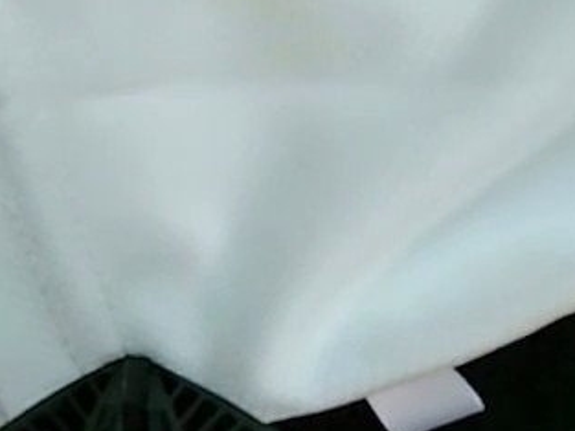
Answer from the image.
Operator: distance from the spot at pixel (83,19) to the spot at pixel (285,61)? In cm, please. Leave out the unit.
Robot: 3.3
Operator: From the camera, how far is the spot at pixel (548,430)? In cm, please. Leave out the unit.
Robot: 14.3
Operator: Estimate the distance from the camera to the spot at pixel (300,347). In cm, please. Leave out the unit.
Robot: 14.2
